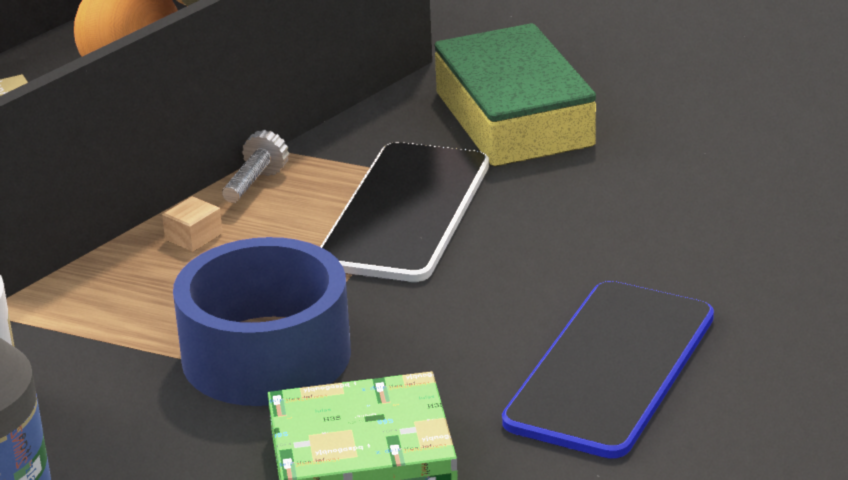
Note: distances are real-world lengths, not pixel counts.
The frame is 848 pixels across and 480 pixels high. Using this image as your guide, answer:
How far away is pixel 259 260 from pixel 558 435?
20.8 centimetres

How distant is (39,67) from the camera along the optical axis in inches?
56.77

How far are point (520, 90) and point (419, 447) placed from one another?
35.7cm

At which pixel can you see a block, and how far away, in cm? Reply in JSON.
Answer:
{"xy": [192, 223], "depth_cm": 125.2}

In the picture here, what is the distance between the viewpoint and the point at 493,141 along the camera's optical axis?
1322 millimetres

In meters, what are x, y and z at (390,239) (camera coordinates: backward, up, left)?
(-1.249, 0.000, 0.020)

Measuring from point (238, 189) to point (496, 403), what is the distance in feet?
0.835

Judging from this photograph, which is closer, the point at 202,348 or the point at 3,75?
the point at 202,348

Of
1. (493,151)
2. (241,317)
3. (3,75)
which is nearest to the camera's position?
(241,317)

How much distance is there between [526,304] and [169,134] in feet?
0.826

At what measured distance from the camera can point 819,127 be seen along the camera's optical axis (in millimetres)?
1359

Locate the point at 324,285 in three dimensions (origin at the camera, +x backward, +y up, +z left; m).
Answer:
(-1.163, -0.025, 0.055)

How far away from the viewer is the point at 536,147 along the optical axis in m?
1.334

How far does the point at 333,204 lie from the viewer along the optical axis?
1.302m

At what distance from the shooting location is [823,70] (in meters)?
1.425

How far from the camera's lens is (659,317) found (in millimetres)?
1169

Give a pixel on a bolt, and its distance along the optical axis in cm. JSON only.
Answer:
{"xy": [259, 161], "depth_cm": 131.4}

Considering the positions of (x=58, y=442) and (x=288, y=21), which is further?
(x=288, y=21)

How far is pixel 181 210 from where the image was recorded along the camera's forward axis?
126.4 cm
